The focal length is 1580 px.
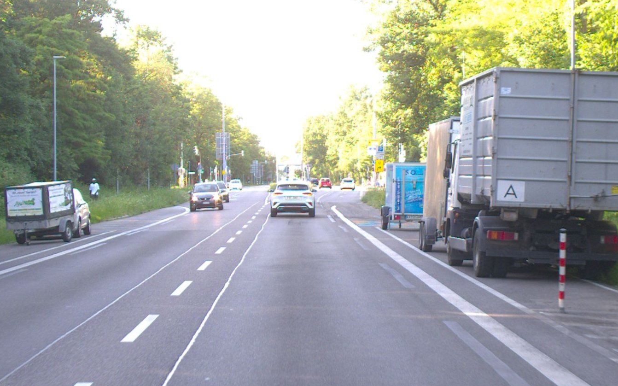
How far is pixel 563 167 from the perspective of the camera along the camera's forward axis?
76.1 ft

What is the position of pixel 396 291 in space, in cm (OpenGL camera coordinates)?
(116, -131, -2098)

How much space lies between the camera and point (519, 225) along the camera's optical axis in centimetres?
2471

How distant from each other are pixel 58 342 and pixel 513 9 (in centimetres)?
6121

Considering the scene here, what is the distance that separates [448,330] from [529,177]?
25.3ft

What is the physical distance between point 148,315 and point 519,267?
8.64 meters

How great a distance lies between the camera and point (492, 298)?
2037 centimetres

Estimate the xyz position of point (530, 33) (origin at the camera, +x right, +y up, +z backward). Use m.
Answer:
(9.31, 6.65, -66.34)

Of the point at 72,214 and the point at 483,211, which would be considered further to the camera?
the point at 72,214

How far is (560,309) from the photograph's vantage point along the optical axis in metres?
18.7

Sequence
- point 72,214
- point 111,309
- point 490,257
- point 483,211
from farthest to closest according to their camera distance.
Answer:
point 72,214, point 483,211, point 490,257, point 111,309

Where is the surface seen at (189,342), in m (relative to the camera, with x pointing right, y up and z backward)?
(-1.12, -1.38, -14.70)

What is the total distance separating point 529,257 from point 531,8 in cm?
4392

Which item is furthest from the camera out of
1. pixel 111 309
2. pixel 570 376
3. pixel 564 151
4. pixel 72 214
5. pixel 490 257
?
pixel 72 214

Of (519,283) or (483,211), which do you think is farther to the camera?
(483,211)

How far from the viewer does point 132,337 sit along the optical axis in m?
15.2

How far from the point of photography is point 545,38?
66.1 metres

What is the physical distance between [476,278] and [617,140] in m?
3.09

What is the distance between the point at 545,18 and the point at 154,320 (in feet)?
173

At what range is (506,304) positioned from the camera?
19447 millimetres

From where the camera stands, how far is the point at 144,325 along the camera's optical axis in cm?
1622

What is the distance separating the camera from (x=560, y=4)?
74572 millimetres

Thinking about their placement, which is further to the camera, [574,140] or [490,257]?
[490,257]
